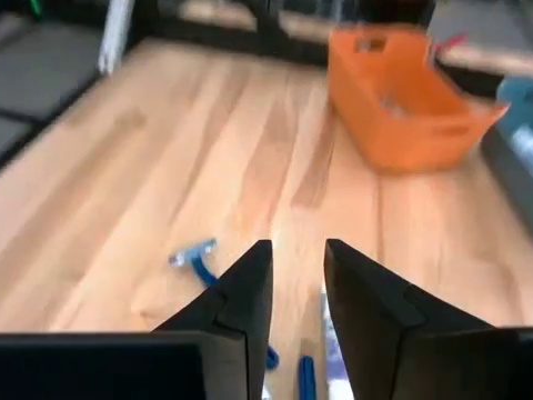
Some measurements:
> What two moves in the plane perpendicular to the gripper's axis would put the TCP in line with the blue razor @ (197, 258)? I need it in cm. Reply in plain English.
It's 7.1cm left and 9.4cm down in the gripper's frame.
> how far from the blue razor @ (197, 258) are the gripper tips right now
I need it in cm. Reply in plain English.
Distance from the fingertips to the blue razor @ (197, 258): 20.4cm.
